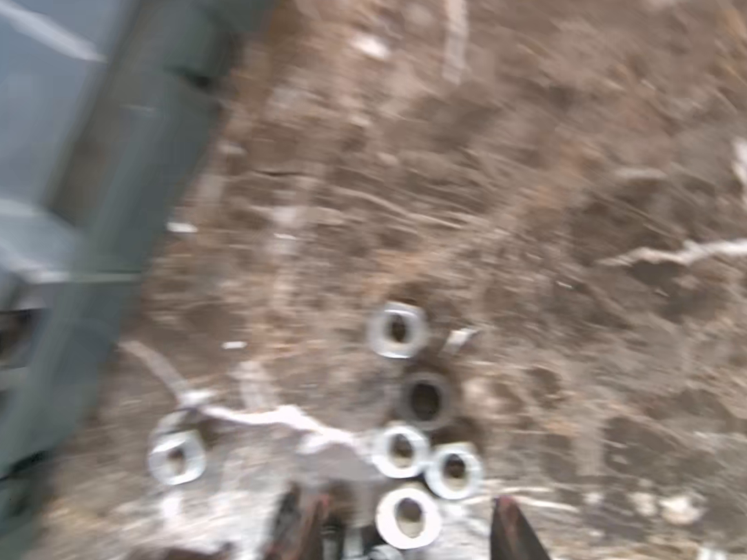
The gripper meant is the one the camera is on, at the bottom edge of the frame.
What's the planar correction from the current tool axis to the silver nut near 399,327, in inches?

0.1 in to the left, 1.0 in down

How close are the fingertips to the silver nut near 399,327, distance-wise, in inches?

4.3 in

